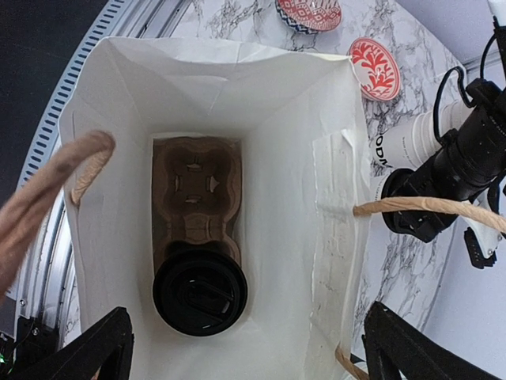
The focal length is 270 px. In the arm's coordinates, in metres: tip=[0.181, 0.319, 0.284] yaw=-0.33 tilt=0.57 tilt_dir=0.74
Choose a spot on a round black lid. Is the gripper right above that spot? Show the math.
Round black lid: pixel (199, 285)
Where the gripper would land: (198, 253)
Error right in the image ≈ -0.001 m
Error up in the image ≈ -0.031 m
Image right, in the arm's axes = (cos(yaw), sin(yaw)) = (cos(-0.33), sin(-0.33)) = (0.946, -0.324)
Image up, in the arm's axes = (-sin(yaw), cos(yaw)) = (0.324, 0.946)
Move = error right × image right + error up × image up = -0.001 × (0.946, -0.324) + (-0.031) × (0.324, 0.946) = (-0.011, -0.029) m
New position = tip + move = (0.181, 0.319) + (-0.011, -0.029) = (0.170, 0.290) m
Distance to move = √((-0.011)² + (-0.029)²) = 0.031 m
Lined up (within 0.02 m)? 0.031 ≥ 0.02, so no
